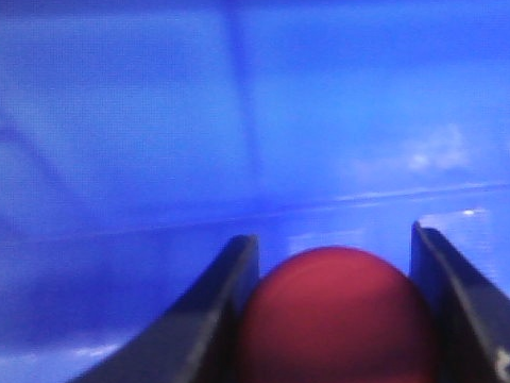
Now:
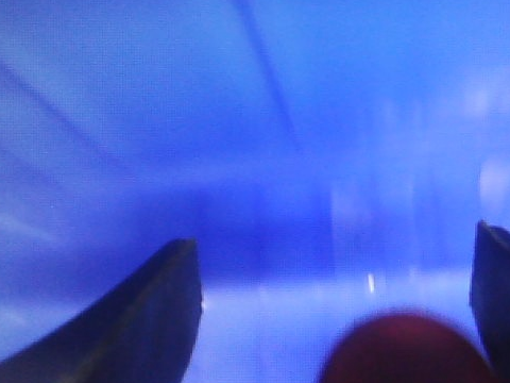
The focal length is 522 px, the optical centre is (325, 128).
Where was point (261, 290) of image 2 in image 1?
hidden
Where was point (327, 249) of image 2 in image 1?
hidden
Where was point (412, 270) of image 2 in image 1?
hidden
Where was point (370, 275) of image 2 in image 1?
hidden
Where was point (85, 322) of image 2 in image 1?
on the gripper
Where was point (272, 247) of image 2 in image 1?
hidden
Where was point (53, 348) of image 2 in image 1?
on the gripper
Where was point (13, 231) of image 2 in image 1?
out of view
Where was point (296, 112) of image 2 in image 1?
[275, 169]
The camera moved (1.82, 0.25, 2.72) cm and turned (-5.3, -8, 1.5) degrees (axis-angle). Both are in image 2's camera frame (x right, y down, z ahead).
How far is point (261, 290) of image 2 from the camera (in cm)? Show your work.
Match in image 1: hidden, so can't triangulate
Depth ≈ 19.0 cm
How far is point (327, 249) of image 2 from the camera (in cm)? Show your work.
Match in image 1: hidden, so can't triangulate
Depth ≈ 19.5 cm
